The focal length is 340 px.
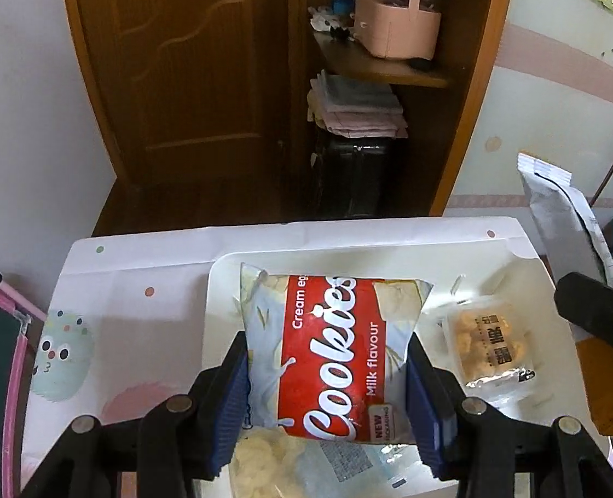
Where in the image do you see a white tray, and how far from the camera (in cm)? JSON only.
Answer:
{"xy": [225, 312], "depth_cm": 28.3}

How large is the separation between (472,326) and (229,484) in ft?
0.827

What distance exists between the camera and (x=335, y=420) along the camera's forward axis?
0.310ft

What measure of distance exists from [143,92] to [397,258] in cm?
131.9

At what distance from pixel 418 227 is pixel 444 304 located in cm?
11.8

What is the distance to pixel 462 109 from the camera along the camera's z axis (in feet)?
2.212

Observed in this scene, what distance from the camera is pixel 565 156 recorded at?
809 millimetres

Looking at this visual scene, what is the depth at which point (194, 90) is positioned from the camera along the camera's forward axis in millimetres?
1195

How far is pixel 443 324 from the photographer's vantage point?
30.2 centimetres

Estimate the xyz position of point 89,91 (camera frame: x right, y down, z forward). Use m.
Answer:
(-0.911, -0.656, 1.076)

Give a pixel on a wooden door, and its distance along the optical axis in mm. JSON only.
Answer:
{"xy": [181, 39], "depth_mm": 1023}

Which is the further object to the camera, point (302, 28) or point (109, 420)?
point (302, 28)

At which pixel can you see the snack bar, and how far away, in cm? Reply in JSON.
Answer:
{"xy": [559, 236], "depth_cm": 11.0}

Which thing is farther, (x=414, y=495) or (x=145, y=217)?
(x=145, y=217)

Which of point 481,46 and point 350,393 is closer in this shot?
point 350,393

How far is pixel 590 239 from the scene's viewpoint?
9.9cm

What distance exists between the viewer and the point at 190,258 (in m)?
0.387

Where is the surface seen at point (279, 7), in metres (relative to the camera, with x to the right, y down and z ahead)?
(-0.105, -0.864, 0.979)

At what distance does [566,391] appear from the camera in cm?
21.6

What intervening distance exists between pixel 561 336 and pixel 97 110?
5.292 ft
